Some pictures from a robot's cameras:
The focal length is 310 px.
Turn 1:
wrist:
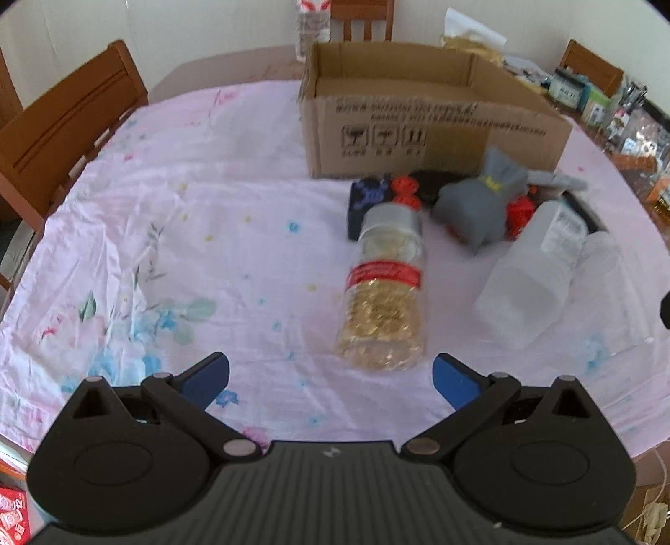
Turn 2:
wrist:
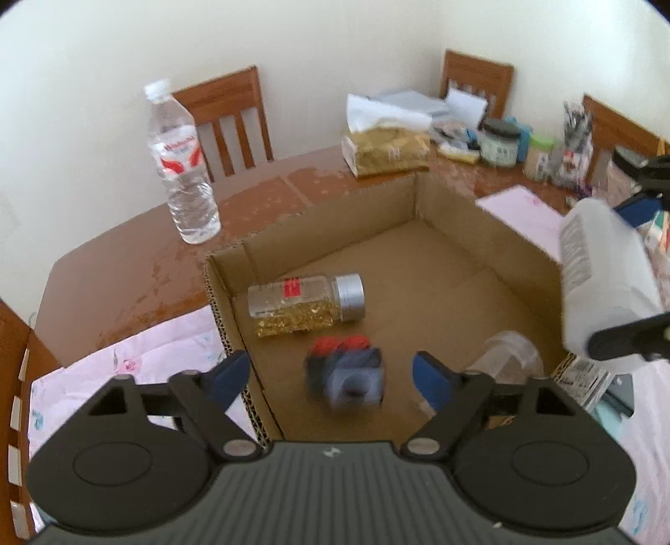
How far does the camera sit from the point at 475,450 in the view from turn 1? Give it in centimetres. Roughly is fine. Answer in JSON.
{"answer_cm": 5}
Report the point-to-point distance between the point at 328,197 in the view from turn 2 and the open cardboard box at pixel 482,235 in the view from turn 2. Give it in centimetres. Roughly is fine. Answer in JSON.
{"answer_cm": 24}
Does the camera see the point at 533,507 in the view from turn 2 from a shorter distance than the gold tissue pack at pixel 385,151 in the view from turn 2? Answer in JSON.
{"answer": true}
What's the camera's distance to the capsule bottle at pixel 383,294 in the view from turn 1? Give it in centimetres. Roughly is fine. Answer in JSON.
{"answer_cm": 15}
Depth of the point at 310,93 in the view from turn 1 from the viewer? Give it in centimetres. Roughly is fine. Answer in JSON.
{"answer_cm": 23}
